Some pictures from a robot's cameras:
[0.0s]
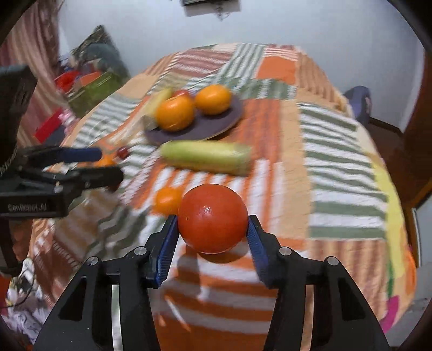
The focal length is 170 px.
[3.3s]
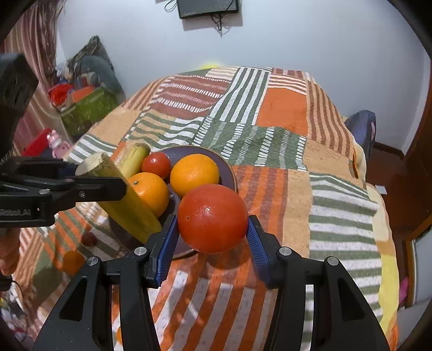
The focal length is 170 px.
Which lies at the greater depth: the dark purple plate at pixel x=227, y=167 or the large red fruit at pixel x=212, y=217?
The dark purple plate
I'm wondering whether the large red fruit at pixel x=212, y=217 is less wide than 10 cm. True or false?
True
